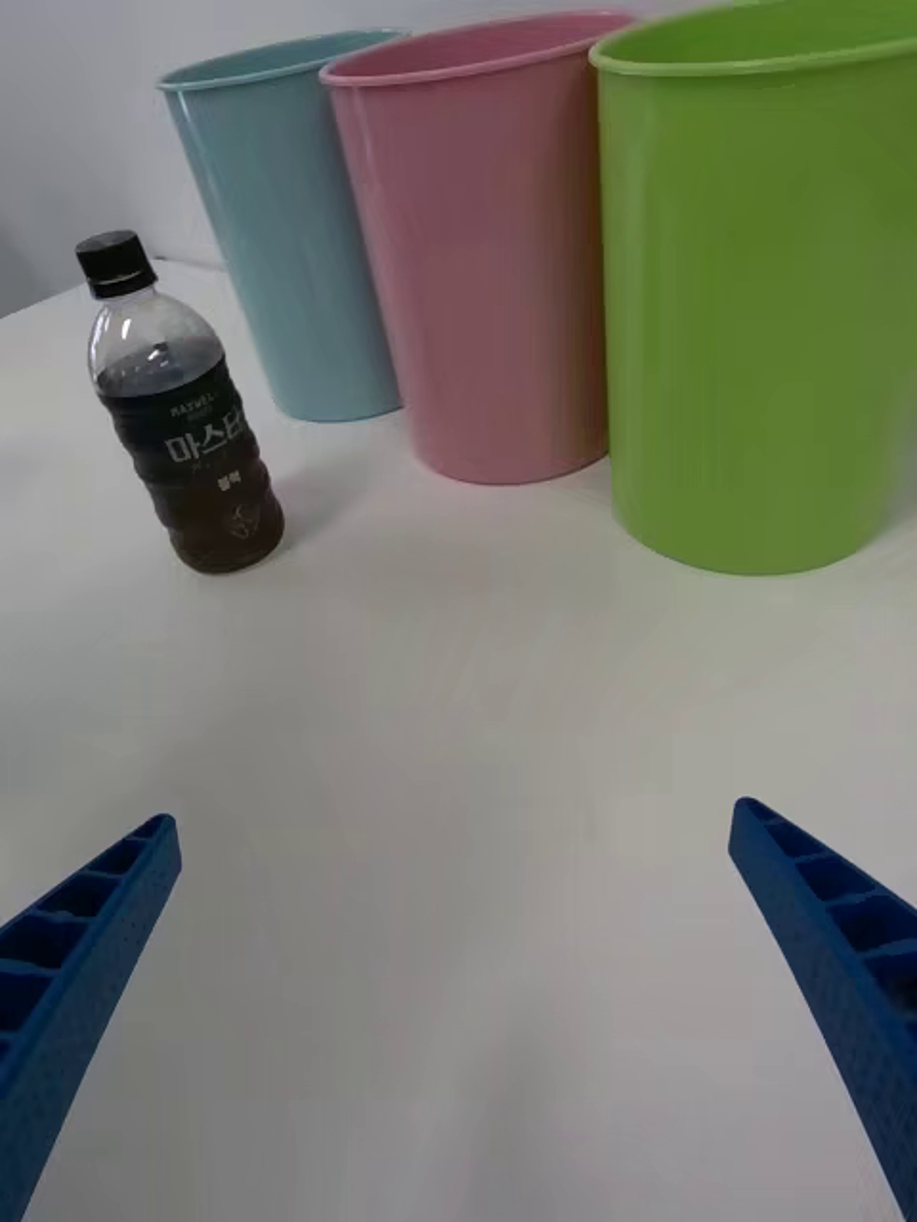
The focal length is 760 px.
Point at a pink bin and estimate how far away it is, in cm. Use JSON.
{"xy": [476, 188], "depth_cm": 34.8}
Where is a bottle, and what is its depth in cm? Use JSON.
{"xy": [167, 384], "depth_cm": 36.3}
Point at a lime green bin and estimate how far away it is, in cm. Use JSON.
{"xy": [759, 214], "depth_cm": 27.3}
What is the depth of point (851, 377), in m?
0.306
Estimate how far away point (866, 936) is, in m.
0.112
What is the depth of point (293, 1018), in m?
0.251
